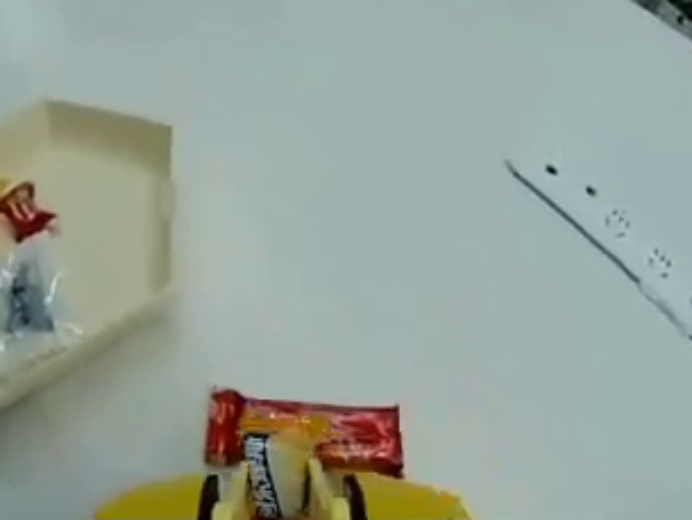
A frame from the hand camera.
1. What's the z-distance of the power strip at column 659, row 305 from the camera? Answer in meters. A rough figure will do. Answer in JSON.
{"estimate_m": 0.27}
2. Guess how far the tray at column 121, row 235 is from the lens. Answer in meters. A rough figure will do. Answer in JSON.
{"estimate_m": 0.25}
3. From where the camera sits, does the spot at column 216, row 291 lie nearer than the spot at column 395, row 48? Answer in JSON.
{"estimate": true}
4. How much extra distance from the camera does the spot at column 128, row 260 have compared with the spot at column 100, row 421? Answer in meters. A rough figure will do. Answer in JSON.
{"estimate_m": 0.04}
5. What's the camera's distance to the spot at column 105, row 164? Answer in meters. A rough figure will do. Answer in JSON.
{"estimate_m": 0.28}
